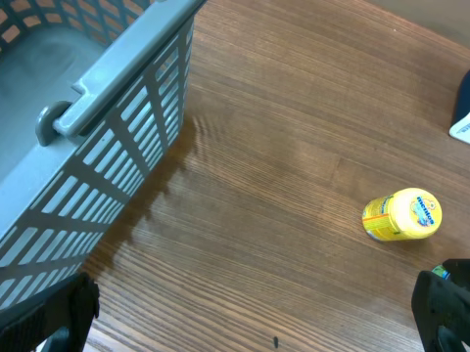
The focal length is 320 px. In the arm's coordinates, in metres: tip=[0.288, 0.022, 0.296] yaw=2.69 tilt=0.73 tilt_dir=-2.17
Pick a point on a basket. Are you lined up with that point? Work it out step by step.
Basket: pixel (51, 169)
Where the gripper would land if it went straight down: (220, 268)
Gap right in the picture ≈ -0.080 m
Gap up in the picture ≈ 0.044 m
Picture right, in the arm's axes = (cos(yaw), sin(yaw)) = (cos(2.69), sin(2.69)) = (-0.900, 0.436)
Picture up, in the arm's axes = (-sin(yaw), cos(yaw)) = (-0.436, -0.900)
Move = gap right × picture right + gap up × picture up = -0.080 × (-0.900, 0.436) + 0.044 × (-0.436, -0.900) = (0.053, -0.074) m
Goal = tip + move = (0.288, 0.022) + (0.053, -0.074) = (0.341, -0.052) m
Length of the move = √(0.053² + (-0.074)²) = 0.091 m
Lined up (within 0.02 m)? 0.091 ≥ 0.02, so no
